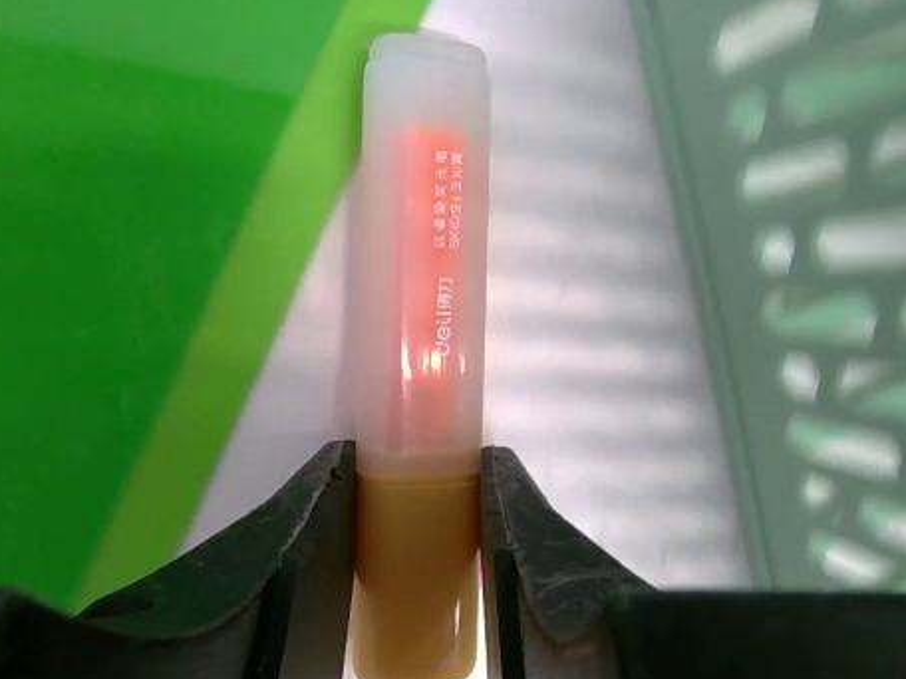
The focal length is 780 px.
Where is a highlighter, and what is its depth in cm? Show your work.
Location: (420, 231)
Opposite edges: (357, 362), (484, 364)
Span in the image = √((484 - 357)² + (364 - 362)²) = 127 px
Actual span ≈ 2.2 cm
Depth = focal length × actual span / span in the image = 780 × 2.2 / 127 = 13.5 cm
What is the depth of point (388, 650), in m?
0.136
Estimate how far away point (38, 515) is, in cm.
13.7
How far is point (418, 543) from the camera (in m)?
0.133
